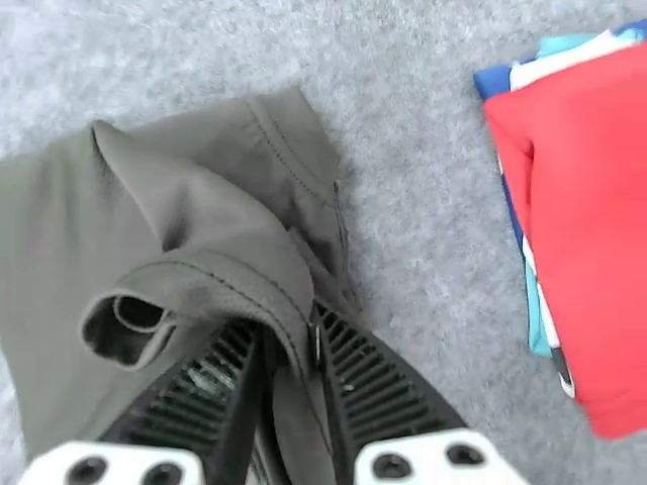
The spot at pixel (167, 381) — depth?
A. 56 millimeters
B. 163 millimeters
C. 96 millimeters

C

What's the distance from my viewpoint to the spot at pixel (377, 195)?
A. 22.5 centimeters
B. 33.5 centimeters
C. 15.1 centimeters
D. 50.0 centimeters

A

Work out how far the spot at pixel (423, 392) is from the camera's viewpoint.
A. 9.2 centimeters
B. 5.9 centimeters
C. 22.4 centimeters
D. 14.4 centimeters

A

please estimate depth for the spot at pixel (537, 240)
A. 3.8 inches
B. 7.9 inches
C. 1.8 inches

B

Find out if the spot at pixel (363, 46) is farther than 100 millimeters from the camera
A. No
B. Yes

B

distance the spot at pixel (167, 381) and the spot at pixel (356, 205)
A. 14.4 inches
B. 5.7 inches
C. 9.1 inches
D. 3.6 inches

B

